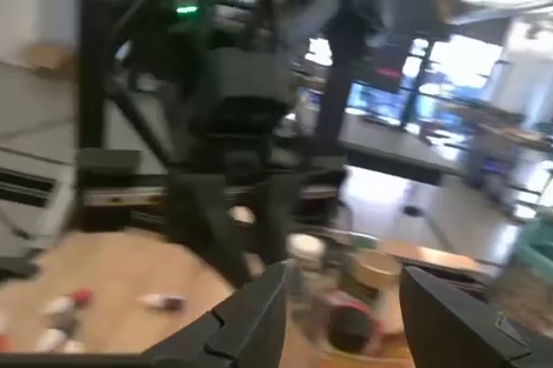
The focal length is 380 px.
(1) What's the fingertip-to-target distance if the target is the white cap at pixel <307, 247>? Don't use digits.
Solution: thirty-nine centimetres
